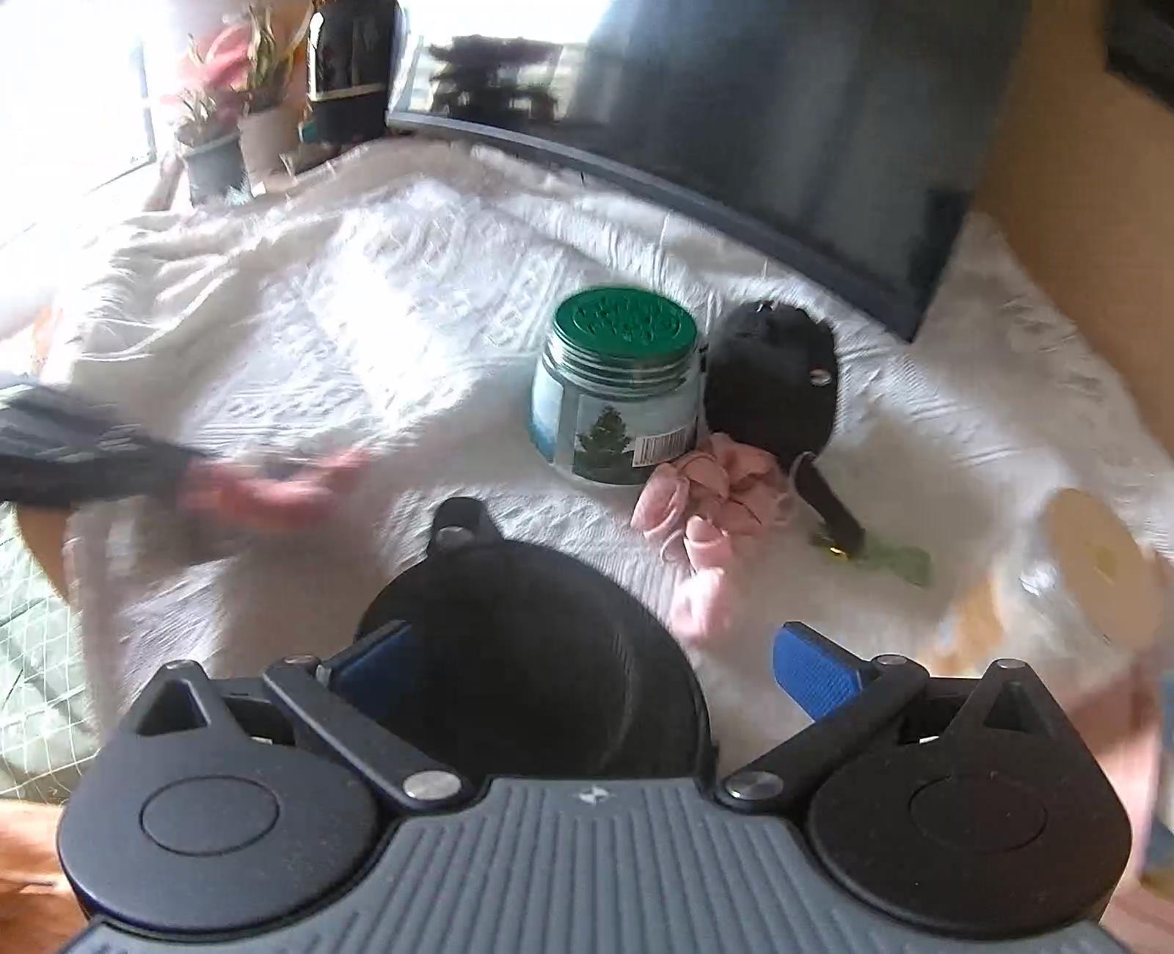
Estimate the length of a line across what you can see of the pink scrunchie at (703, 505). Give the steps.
Real size ≈ 4.9 cm
Edges: (639, 498), (737, 554)
Size in pixels = √((737 − 639)² + (554 − 498)²) = 113 px
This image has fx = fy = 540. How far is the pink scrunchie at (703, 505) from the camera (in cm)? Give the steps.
Distance from the camera = focal length × real size / size in pixels = 540 × 4.9 / 113 = 23.4 cm
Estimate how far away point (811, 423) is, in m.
0.234
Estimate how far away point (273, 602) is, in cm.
20.5
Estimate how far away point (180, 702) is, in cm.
6.5
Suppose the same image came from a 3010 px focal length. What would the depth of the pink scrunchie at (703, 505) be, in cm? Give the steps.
Distance from the camera = focal length × real size / size in pixels = 3010 × 4.9 / 113 = 130.5 cm
